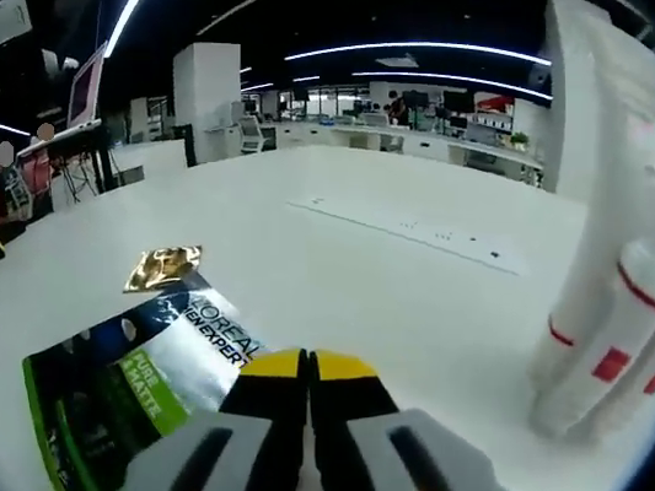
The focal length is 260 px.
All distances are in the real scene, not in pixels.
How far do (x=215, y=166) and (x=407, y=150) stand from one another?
1820 millimetres

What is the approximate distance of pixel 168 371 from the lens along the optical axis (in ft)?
0.330

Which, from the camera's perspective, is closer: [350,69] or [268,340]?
[268,340]

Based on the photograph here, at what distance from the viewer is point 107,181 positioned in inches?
23.67

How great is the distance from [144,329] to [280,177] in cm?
38.4

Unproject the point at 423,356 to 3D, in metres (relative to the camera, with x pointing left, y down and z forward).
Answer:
(-0.052, 0.060, 0.124)

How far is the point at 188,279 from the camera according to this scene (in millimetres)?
173

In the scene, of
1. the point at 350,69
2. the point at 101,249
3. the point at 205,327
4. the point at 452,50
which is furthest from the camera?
the point at 350,69

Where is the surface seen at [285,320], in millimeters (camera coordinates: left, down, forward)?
(24, 45, 147)

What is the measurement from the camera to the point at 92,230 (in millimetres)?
250

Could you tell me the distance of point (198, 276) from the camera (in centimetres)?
17.7

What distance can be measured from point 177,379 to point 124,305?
0.288 ft

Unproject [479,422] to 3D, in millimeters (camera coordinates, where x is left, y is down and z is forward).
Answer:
(-73, 82, 83)

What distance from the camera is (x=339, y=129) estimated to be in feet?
7.970

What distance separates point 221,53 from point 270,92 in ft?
4.483

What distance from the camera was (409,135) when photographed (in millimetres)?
1953

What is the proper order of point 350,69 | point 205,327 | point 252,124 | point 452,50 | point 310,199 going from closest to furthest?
point 205,327
point 310,199
point 252,124
point 452,50
point 350,69

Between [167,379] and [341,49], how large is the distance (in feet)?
17.791

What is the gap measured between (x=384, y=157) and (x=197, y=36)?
4.542 metres

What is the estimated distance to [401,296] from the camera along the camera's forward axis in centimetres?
17.0

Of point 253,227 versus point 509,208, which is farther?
point 509,208

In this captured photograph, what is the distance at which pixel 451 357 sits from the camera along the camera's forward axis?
121mm

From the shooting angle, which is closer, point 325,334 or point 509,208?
point 325,334
